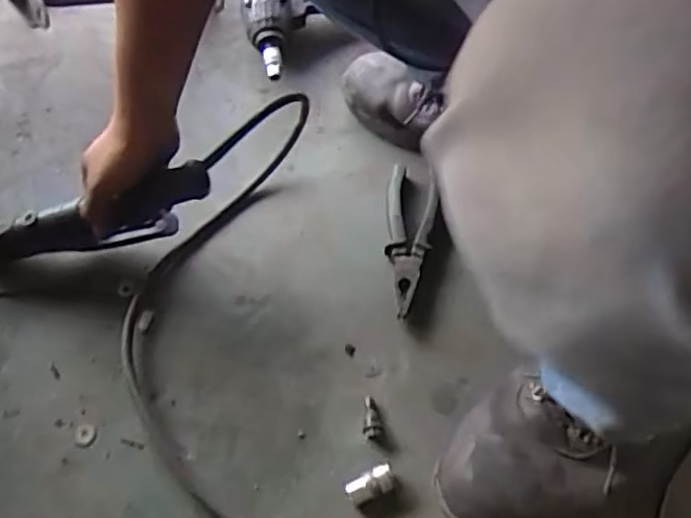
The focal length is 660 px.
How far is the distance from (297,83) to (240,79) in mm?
78

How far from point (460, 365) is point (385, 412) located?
0.270ft

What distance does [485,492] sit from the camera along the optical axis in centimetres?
49.1

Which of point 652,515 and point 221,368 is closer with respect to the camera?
point 652,515

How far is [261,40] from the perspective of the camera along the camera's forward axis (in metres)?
0.764

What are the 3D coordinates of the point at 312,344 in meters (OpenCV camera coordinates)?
(-0.031, 0.079, 0.617)

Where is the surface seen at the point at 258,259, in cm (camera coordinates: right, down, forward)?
(-8.8, -0.1, 66.6)

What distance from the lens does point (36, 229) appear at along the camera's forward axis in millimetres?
619

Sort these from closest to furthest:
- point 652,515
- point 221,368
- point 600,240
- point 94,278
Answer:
point 600,240, point 652,515, point 221,368, point 94,278

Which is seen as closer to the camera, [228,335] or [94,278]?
[228,335]

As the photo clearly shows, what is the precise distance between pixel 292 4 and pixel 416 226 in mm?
334

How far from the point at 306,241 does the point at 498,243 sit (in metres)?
0.481

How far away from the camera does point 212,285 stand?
652 millimetres

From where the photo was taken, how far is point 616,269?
17.4 cm

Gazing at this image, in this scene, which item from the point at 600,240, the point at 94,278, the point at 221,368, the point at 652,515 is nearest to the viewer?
the point at 600,240

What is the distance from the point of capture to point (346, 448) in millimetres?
566

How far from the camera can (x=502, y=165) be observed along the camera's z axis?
0.183m

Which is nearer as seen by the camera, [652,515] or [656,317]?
[656,317]

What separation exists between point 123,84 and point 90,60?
338 mm

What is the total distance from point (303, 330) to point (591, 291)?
461 millimetres

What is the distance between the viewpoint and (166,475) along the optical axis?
56.4cm

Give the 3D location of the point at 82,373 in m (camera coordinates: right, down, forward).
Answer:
(-0.241, 0.105, 0.606)

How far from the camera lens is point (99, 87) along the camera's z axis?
0.793 meters
